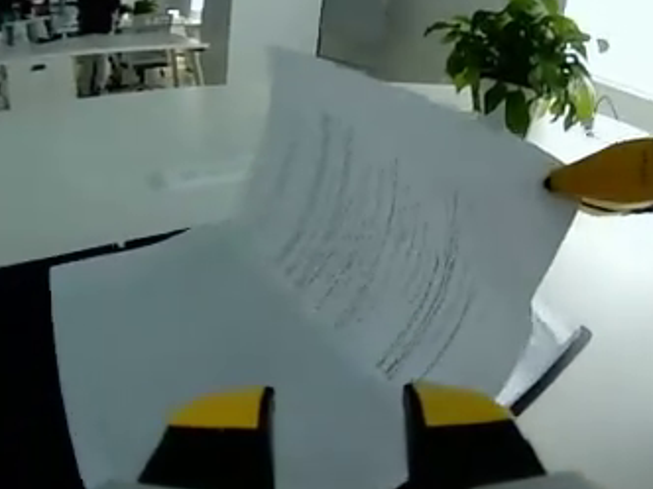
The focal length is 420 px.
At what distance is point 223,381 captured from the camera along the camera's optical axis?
246 millimetres

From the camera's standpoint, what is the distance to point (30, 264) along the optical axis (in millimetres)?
318

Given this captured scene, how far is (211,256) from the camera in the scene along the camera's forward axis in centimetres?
35.5

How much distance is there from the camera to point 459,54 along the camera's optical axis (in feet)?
2.736

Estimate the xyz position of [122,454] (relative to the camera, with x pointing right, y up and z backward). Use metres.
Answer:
(-0.113, -0.121, -0.191)

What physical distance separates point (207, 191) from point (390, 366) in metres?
0.323

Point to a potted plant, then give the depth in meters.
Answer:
(522,59), 0.711 meters

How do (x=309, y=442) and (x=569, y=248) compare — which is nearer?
(x=309, y=442)

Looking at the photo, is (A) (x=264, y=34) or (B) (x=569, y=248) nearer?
(B) (x=569, y=248)

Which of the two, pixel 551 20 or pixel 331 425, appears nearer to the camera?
pixel 331 425

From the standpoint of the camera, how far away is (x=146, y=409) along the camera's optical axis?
22.0 cm

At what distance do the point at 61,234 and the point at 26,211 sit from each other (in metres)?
0.086

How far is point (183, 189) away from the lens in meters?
0.483

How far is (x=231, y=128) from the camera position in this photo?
2.310 ft

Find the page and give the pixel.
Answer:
(384, 218)

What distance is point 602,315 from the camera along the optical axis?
1.093 ft

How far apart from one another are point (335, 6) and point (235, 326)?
368.0 cm

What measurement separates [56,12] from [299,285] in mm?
4948

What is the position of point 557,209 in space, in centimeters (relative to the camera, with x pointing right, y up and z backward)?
(10.0, 1.3, -15.9)
